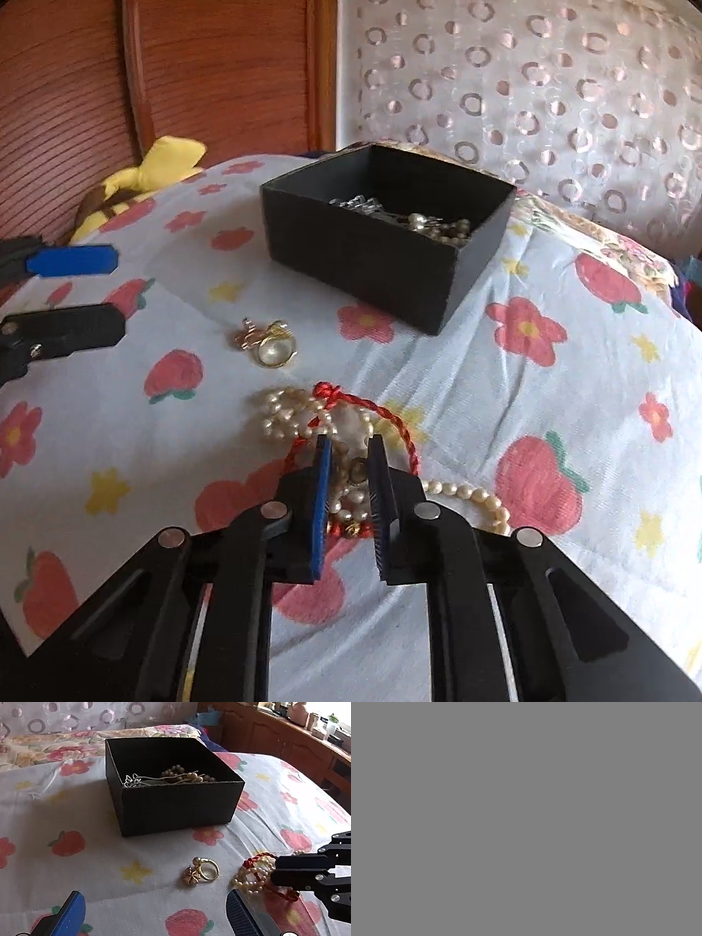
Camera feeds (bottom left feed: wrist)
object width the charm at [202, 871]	2.1 centimetres
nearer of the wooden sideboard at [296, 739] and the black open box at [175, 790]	the black open box
